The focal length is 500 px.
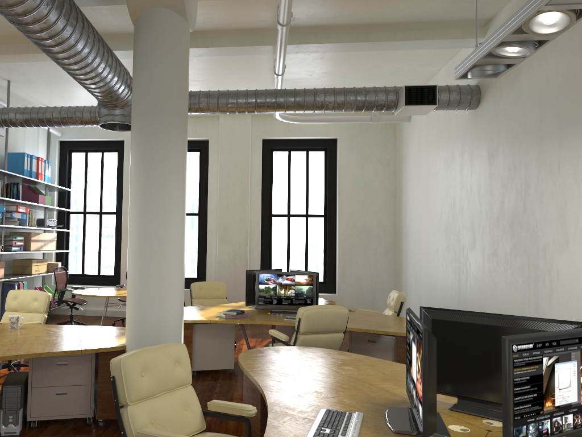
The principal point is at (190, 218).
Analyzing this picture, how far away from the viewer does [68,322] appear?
9.29 meters

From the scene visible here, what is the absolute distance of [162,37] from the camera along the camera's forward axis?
14.5 feet

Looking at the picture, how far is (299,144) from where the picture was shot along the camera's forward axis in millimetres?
10939

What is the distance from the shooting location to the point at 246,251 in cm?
1056

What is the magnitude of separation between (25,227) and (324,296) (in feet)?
20.0

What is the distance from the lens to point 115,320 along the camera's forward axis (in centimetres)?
997

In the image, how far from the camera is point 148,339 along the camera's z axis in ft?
14.1

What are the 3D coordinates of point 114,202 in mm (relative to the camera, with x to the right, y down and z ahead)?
(-2606, -537, 17328)

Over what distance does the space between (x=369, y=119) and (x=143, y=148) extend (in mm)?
6506

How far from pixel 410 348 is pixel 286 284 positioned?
396 cm

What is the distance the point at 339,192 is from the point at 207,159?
9.55ft

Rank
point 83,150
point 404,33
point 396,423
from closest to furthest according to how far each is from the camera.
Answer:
point 396,423, point 404,33, point 83,150

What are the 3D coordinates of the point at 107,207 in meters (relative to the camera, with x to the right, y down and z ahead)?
(-2.85, -0.38, 17.25)

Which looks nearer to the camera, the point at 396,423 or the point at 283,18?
the point at 396,423

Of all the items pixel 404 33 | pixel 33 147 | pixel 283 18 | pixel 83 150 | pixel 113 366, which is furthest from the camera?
pixel 83 150

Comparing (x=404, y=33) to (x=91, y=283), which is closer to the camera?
(x=404, y=33)

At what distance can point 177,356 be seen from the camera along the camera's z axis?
3.15 metres

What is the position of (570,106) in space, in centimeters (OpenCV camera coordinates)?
(340, -101, 451)

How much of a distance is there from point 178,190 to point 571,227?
3505 millimetres

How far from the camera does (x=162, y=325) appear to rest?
431cm

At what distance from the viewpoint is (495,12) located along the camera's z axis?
19.4 feet

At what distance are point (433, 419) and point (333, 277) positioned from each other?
8616mm

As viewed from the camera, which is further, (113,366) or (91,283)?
(91,283)
